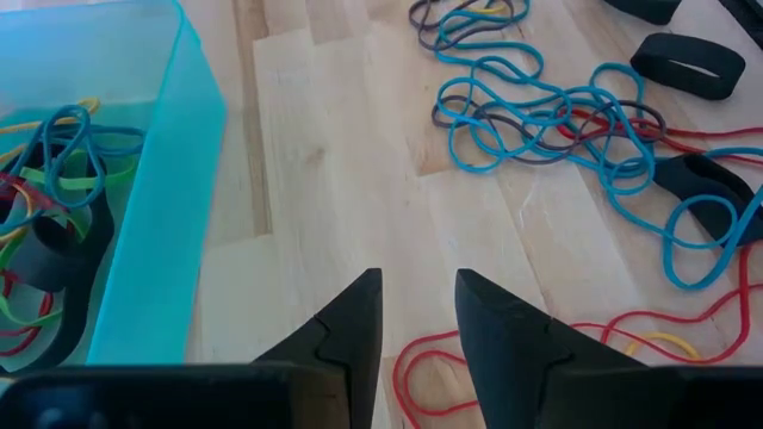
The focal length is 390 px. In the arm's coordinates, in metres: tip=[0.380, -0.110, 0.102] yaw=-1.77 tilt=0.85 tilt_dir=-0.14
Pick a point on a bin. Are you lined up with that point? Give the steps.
Bin: pixel (180, 179)
Going straight down, the gripper lands at: (418, 344)
Offset right in the image: about -0.118 m
Offset up in the image: about 0.075 m
Image right, in the arm's axes = (cos(yaw), sin(yaw)) = (cos(-1.77), sin(-1.77)) = (-0.198, -0.980)
Image up, in the arm's axes = (-sin(yaw), cos(yaw)) = (0.980, -0.198)
Move = offset right * image right + offset up * image up = -0.118 * (-0.198, -0.980) + 0.075 * (0.980, -0.198) = (0.097, 0.101) m
Goal = tip + move = (0.380, -0.110) + (0.097, 0.101) = (0.477, -0.009) m
Distance to move = sqrt(0.097^2 + 0.101^2) = 0.140 m
Lined up (within 0.02 m)? 0.140 >= 0.02, so no
